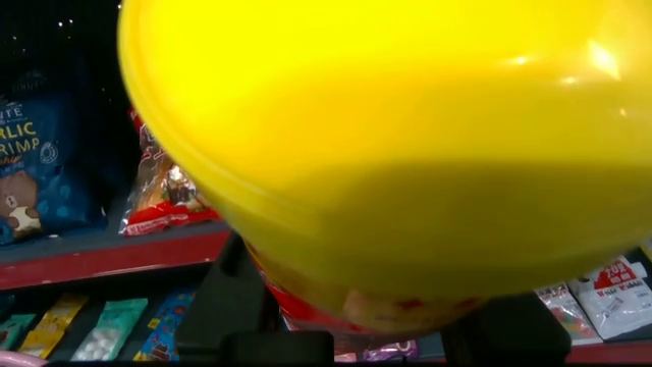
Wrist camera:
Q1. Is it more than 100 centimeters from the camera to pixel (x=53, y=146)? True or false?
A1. False

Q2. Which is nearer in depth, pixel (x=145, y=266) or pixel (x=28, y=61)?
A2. Pixel (x=145, y=266)

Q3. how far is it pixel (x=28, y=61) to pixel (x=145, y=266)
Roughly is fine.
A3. 44 centimeters

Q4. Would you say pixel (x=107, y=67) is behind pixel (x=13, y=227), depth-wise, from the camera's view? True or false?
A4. True

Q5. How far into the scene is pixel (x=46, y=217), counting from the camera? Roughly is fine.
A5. 55 centimeters

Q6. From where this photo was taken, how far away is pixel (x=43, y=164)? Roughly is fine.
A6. 55 centimeters

